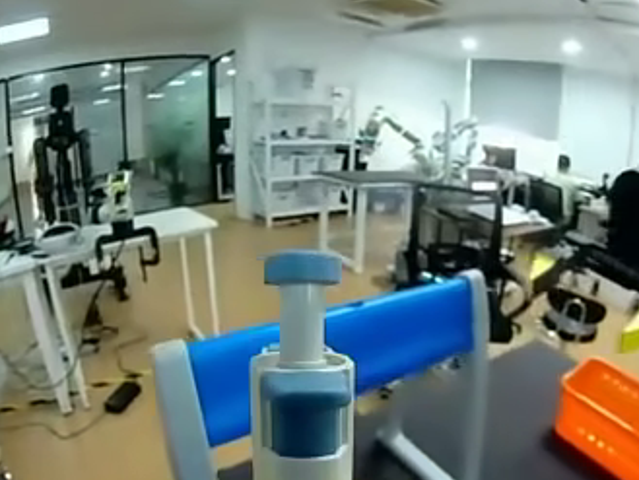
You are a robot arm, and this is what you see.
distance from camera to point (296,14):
171.1 inches
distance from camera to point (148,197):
211.8 inches
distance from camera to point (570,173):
181.9 inches
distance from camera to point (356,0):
149.5 inches
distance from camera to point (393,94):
212.9 inches
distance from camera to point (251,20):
166.0 inches
